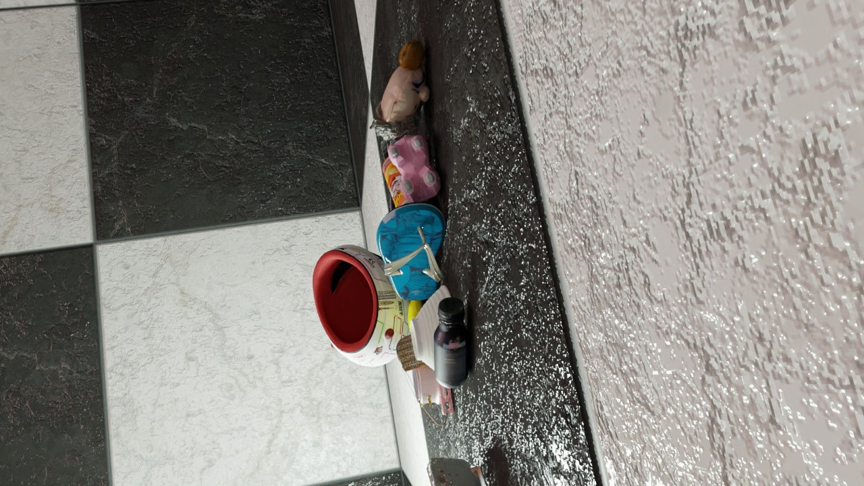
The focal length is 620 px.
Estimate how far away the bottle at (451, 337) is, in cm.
96.8
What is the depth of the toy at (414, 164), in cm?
104.2
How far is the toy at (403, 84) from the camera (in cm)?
101.2
